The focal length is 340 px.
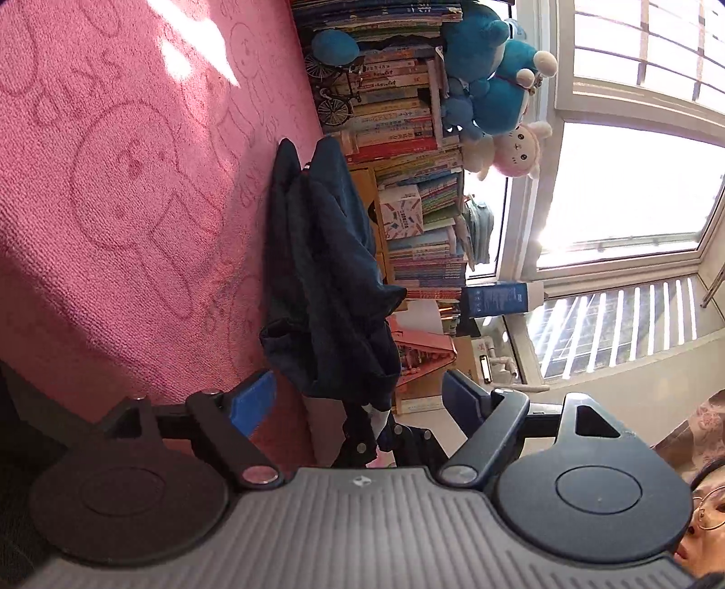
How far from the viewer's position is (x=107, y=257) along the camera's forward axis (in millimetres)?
100

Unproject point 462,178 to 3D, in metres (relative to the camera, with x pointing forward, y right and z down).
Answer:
(0.779, 0.248, -0.286)

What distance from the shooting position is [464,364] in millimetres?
1036

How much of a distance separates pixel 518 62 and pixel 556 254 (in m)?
0.856

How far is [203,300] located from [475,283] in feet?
3.938

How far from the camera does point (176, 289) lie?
0.144 metres

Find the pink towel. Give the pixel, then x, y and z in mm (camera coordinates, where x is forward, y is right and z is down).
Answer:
(126, 190), at (109, -96, -42)

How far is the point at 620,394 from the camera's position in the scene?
0.873 metres

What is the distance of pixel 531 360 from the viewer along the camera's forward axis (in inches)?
41.65

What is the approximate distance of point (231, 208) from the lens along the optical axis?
0.677ft

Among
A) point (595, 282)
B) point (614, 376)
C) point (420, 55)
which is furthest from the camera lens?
point (595, 282)

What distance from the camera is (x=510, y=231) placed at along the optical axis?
1051 mm

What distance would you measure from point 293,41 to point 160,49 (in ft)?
1.286

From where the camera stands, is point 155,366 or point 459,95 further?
point 459,95

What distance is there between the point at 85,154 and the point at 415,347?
0.857 m

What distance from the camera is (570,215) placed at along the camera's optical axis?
3.358ft

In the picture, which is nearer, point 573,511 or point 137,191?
point 573,511

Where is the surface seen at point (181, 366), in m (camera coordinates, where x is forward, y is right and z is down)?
(0.141, -0.085, 0.034)
